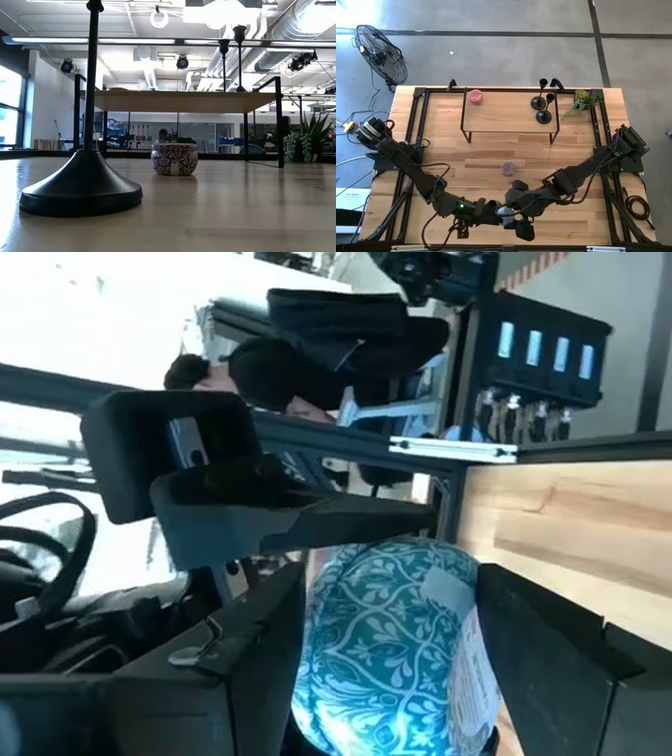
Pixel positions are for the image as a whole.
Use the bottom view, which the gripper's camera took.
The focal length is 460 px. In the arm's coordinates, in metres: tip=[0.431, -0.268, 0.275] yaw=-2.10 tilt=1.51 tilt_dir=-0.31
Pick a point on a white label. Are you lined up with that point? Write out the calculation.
White label: at (461, 608)
Spot straight below the gripper: (403, 587)
Gap right in the image ≈ 0.005 m
Gap up in the image ≈ -0.008 m
Image right, in the arm's axes = (cos(yaw), sin(yaw)) = (cos(-2.10), sin(-2.10)) = (-0.505, -0.863)
Image up, in the arm's axes = (-sin(yaw), cos(yaw)) = (0.863, -0.505)
Move = gap right × image right + gap up × image up = 0.005 × (-0.505, -0.863) + (-0.008) × (0.863, -0.505) = (-0.009, 0.000) m
Target = tip + move = (0.431, -0.268) + (-0.009, 0.000) = (0.422, -0.268) m
Distance to move = √((-0.009)² + 0.000²) = 0.009 m
Lined up (within 0.02 m)? 0.009 < 0.02, so yes
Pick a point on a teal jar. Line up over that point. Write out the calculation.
Teal jar: at (386, 644)
Spot straight below the gripper: (403, 587)
Gap right in the image ≈ -0.002 m
Gap up in the image ≈ -0.016 m
Image right, in the arm's axes = (cos(yaw), sin(yaw)) = (cos(-2.10), sin(-2.10)) = (-0.505, -0.863)
Image up, in the arm's axes = (-sin(yaw), cos(yaw)) = (0.863, -0.505)
Move = gap right × image right + gap up × image up = -0.002 × (-0.505, -0.863) + (-0.016) × (0.863, -0.505) = (-0.013, 0.010) m
Target = tip + move = (0.431, -0.268) + (-0.013, 0.010) = (0.418, -0.258) m
Distance to move = √((-0.013)² + 0.010²) = 0.016 m
Lined up before moving (within 0.02 m)? 0.016 < 0.02, so yes
